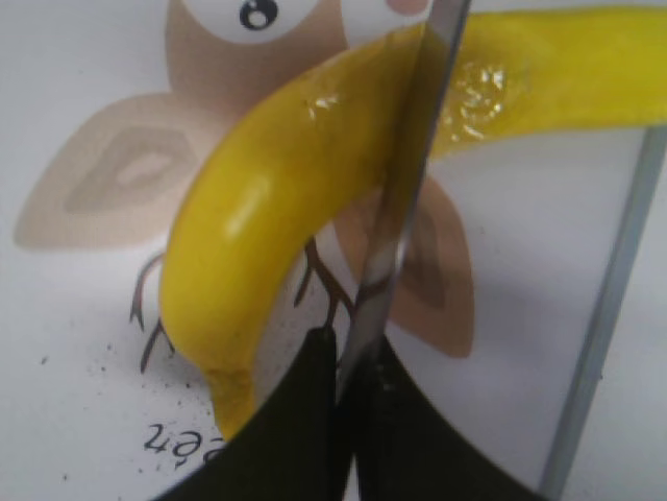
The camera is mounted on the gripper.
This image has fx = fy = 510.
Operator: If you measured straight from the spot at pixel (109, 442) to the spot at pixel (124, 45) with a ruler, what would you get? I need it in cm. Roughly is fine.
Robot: 11 cm
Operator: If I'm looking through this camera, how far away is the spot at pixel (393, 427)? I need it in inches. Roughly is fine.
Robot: 3 in
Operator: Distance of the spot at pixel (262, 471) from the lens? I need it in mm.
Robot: 67 mm
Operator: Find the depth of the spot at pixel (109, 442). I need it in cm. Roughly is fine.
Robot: 15 cm
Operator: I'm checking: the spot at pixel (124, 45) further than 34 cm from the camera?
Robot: no
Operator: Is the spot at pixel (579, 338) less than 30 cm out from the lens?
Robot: yes
